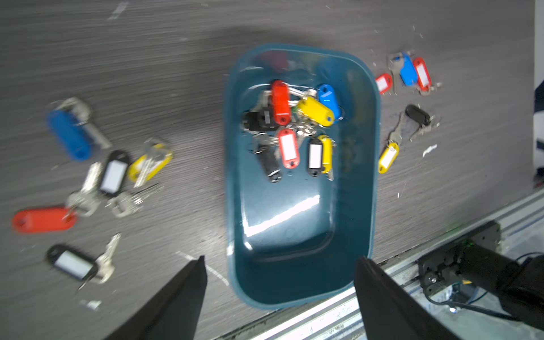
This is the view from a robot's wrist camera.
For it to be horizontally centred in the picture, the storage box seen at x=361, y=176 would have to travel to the left.
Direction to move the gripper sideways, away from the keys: left.
